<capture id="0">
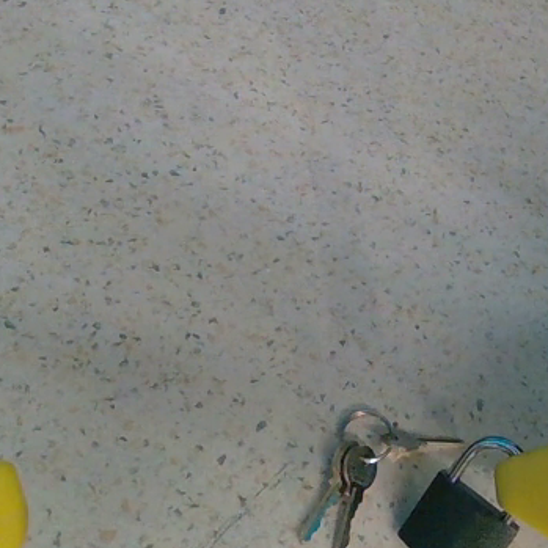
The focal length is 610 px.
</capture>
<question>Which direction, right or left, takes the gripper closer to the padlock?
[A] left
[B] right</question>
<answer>B</answer>
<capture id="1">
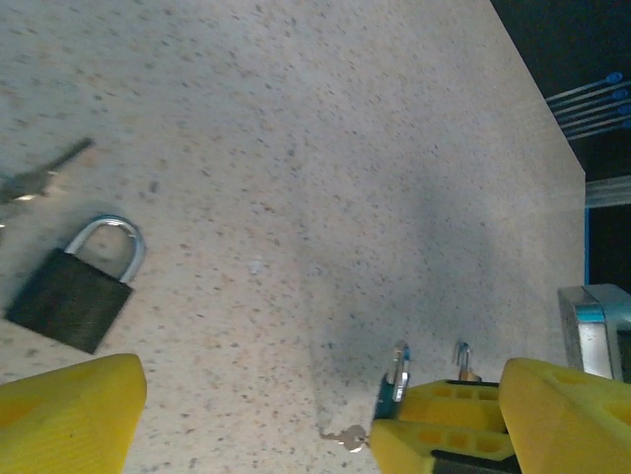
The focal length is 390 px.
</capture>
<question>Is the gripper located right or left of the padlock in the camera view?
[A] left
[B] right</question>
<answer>B</answer>
